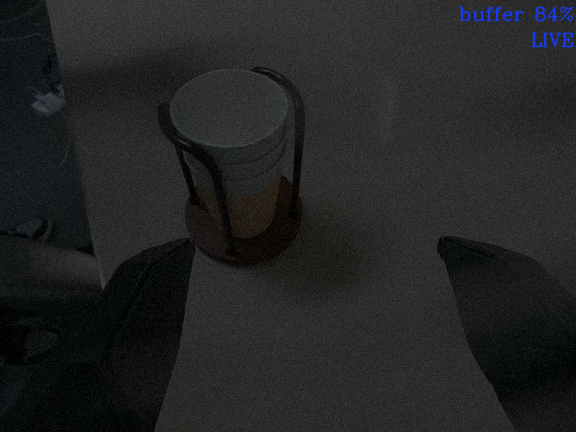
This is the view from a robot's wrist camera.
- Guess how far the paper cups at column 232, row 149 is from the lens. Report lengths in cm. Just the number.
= 20.6
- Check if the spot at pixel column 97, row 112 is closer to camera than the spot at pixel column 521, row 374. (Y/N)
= N
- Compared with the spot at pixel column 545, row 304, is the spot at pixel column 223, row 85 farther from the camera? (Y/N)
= Y
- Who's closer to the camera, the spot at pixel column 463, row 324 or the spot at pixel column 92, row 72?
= spot at pixel column 463, row 324
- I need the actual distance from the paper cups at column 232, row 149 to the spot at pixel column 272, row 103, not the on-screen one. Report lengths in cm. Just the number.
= 4.9
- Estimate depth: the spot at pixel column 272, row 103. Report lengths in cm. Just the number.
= 23.2
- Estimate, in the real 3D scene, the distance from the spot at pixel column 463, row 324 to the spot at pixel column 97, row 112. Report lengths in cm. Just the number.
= 42.1
